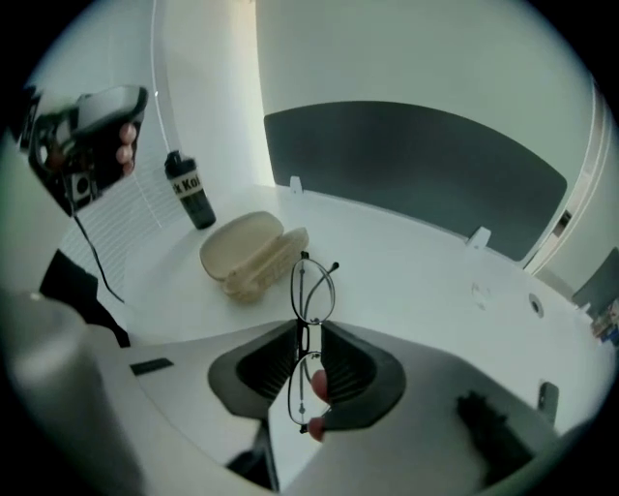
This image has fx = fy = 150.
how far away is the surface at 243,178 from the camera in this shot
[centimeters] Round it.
Approximately 64cm
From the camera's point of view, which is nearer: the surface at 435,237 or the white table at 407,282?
The white table at 407,282
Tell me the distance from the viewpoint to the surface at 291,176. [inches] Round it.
Approximately 18in
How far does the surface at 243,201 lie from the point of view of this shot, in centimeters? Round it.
Approximately 49cm
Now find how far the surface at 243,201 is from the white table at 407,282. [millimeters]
Approximately 530mm
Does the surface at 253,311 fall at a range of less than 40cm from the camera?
Yes
